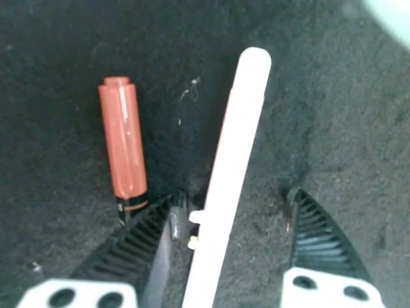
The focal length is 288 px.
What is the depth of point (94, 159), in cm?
11.4
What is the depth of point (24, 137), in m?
0.109
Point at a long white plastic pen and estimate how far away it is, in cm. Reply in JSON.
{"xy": [233, 128], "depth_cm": 10.9}
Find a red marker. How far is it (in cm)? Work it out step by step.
Pixel: (123, 144)
Endpoints: (115, 76), (134, 210)
Span in the image = √((134 - 115)² + (210 - 76)²) = 135 px
Physical span ≈ 5.1 cm
Distance = focal length · physical span / span in the image = 288 · 5.1 / 135 = 10.9 cm
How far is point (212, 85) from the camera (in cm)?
11.3
